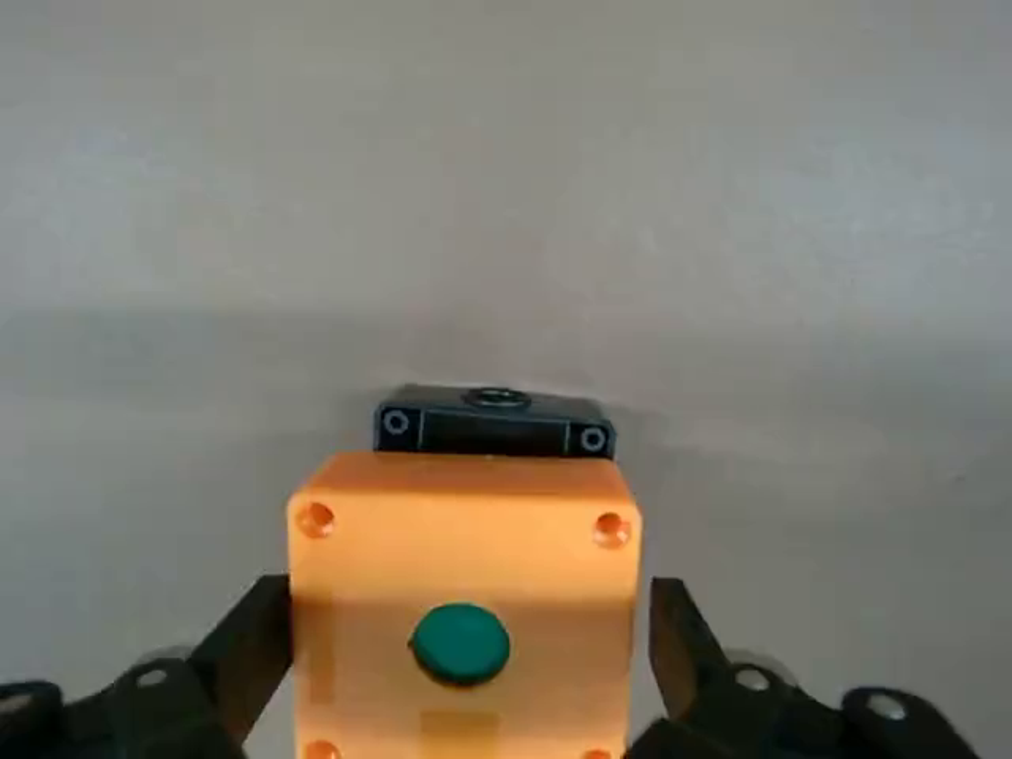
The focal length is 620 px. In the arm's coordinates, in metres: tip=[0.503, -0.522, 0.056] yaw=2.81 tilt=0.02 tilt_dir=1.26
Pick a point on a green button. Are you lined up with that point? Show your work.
Green button: pixel (459, 641)
Where the gripper would land: (476, 587)
Offset right in the picture ≈ -0.002 m
Offset up in the picture ≈ 0.000 m
Picture right, in the arm's axes = (cos(yaw), sin(yaw)) = (cos(2.81), sin(2.81)) = (-0.946, 0.326)
Picture up, in the arm's axes = (-sin(yaw), cos(yaw)) = (-0.326, -0.946)
Move = offset right · picture right + offset up · picture up = -0.002 · (-0.946, 0.326) + 0.000 · (-0.326, -0.946) = (0.002, -0.001) m
New position = tip + move = (0.503, -0.522) + (0.002, -0.001) = (0.505, -0.523) m
Length of the move = √(0.002² + (-0.001)²) = 0.002 m
Lined up (within 0.02 m)? 0.002 < 0.02, so yes
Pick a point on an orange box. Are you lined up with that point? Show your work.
Orange box: pixel (399, 536)
Where the gripper would land: (476, 587)
Offset right in the picture ≈ -0.014 m
Offset up in the picture ≈ 0.024 m
Picture right, in the arm's axes = (cos(yaw), sin(yaw)) = (cos(2.81), sin(2.81)) = (-0.946, 0.326)
Picture up, in the arm's axes = (-sin(yaw), cos(yaw)) = (-0.326, -0.946)
Move = offset right · picture right + offset up · picture up = -0.014 · (-0.946, 0.326) + 0.024 · (-0.326, -0.946) = (0.005, -0.027) m
New position = tip + move = (0.503, -0.522) + (0.005, -0.027) = (0.508, -0.549) m
Length of the move = √(0.005² + (-0.027)²) = 0.027 m
Lined up (within 0.02 m)? 0.027 ≥ 0.02, so no
